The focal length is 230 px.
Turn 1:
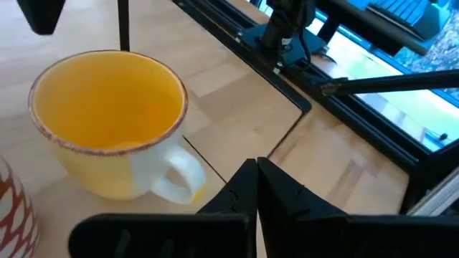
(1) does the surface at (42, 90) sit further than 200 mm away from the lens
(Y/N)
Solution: N
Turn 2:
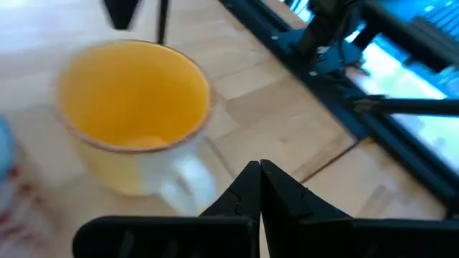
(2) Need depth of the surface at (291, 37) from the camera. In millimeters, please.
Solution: About 480 mm from the camera.
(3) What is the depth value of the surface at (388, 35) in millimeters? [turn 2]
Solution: 675 mm, roughly.
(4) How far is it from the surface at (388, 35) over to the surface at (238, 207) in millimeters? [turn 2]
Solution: I'd say 823 mm.
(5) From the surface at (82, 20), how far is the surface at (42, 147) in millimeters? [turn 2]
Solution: My estimate is 230 mm.
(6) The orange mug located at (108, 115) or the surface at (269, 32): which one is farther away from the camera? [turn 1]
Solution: the surface at (269, 32)
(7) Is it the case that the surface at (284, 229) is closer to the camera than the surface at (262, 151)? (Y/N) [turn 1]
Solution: Y
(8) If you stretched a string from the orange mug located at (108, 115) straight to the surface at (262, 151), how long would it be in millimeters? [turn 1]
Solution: approx 213 mm
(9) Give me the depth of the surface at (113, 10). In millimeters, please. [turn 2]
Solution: Roughly 160 mm from the viewpoint.
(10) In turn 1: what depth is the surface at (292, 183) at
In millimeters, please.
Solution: Roughly 79 mm from the viewpoint.
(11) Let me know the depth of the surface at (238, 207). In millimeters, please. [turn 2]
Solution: I'd estimate 63 mm.
